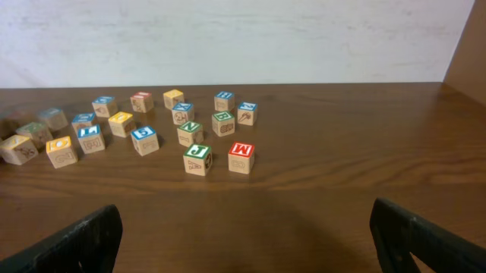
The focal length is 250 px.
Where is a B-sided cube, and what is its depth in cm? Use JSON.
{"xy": [198, 155], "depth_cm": 32.7}
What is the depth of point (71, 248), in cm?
6.8
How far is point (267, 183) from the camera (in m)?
0.327
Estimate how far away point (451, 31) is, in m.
0.582
